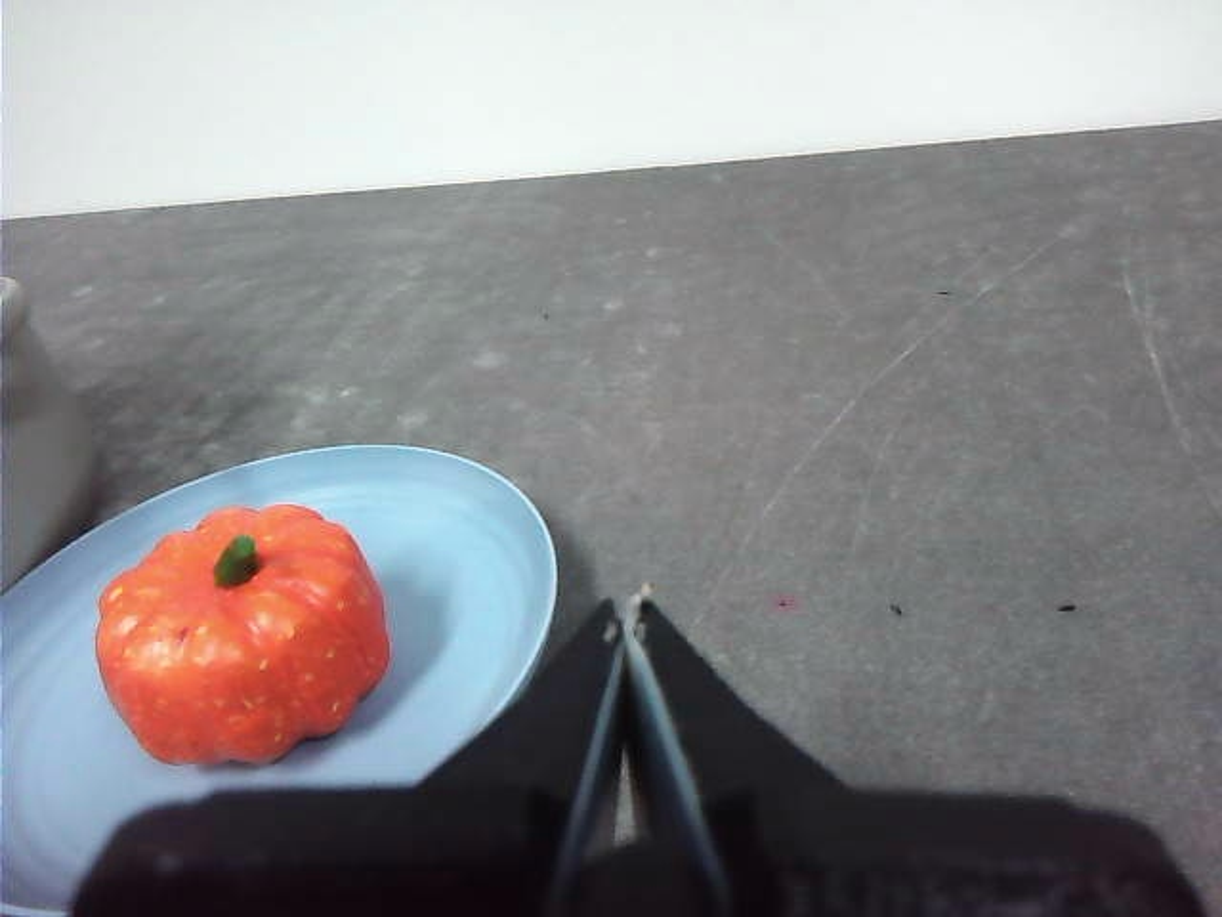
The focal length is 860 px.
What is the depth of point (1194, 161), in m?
0.607
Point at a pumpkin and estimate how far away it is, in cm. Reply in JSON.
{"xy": [243, 633], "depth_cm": 23.7}
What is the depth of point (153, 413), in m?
0.465
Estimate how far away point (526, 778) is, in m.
0.080
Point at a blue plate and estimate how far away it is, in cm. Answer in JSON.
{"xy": [468, 553], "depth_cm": 33.0}
